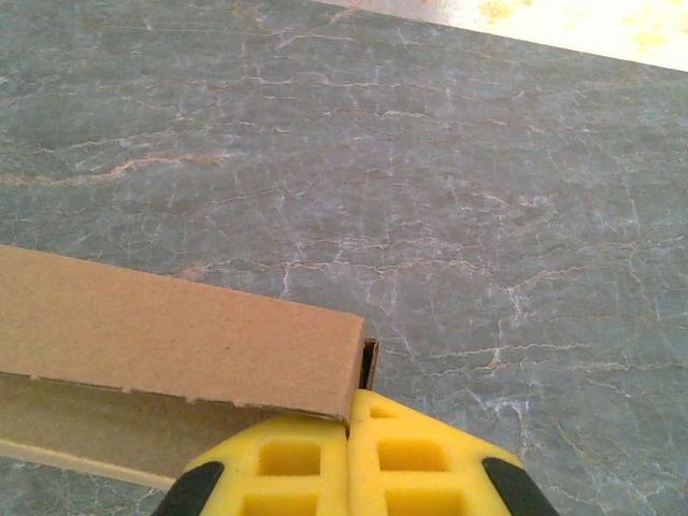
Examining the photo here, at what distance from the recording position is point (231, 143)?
0.33 metres

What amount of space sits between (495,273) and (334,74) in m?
0.23

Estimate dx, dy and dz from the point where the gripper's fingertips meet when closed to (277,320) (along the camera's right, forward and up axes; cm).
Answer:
(-1.6, 0.0, 2.0)

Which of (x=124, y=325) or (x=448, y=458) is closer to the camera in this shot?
(x=448, y=458)

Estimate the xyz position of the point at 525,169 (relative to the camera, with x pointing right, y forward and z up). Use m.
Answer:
(0.139, 0.330, 0.067)

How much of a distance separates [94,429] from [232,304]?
4.7cm

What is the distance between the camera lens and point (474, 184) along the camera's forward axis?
31.9cm

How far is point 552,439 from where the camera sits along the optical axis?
225 mm

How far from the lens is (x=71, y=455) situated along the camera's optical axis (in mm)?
101

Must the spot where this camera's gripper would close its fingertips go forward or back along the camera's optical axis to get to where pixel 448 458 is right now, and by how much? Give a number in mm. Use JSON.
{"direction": "back", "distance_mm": 28}

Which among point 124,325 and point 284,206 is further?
point 284,206

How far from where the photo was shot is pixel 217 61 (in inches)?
15.28

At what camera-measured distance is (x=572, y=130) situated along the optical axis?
1.166 feet

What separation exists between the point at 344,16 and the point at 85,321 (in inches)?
17.16

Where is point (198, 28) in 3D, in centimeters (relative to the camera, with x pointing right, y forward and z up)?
(-15.0, 41.5, 22.5)

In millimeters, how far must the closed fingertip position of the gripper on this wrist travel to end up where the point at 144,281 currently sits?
58

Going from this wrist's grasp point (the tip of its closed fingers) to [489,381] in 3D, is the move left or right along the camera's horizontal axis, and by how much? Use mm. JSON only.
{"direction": "right", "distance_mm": 81}

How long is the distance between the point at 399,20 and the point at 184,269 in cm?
34.1

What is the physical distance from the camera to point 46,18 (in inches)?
16.36

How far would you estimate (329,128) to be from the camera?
34.6 centimetres

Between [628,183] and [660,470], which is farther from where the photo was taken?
[628,183]

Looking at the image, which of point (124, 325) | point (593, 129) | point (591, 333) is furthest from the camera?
point (593, 129)

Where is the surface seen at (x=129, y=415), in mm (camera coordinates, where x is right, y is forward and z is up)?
(-53, 101, -39)

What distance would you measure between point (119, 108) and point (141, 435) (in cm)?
33.2

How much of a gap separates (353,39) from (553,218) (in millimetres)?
261

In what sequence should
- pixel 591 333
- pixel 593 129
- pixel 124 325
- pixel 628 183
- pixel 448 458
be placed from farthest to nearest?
pixel 593 129
pixel 628 183
pixel 591 333
pixel 124 325
pixel 448 458

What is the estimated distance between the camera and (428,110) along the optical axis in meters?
0.36
